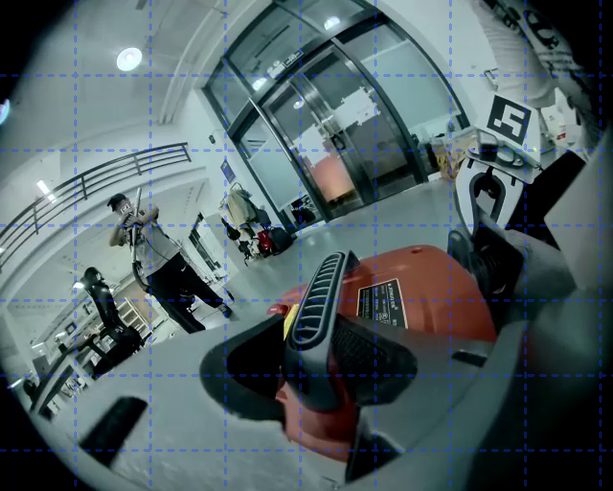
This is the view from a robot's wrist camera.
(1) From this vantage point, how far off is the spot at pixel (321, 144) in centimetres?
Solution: 197
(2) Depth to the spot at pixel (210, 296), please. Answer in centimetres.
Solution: 126
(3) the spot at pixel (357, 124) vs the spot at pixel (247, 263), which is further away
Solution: spot at pixel (247, 263)
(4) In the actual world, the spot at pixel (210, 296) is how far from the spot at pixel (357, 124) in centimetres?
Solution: 281
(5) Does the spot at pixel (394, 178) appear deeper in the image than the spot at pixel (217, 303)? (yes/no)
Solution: Yes
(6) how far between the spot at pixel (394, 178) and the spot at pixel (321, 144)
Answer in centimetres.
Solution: 122
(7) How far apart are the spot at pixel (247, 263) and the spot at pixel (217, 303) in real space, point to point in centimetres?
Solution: 221
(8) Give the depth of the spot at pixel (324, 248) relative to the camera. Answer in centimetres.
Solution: 159
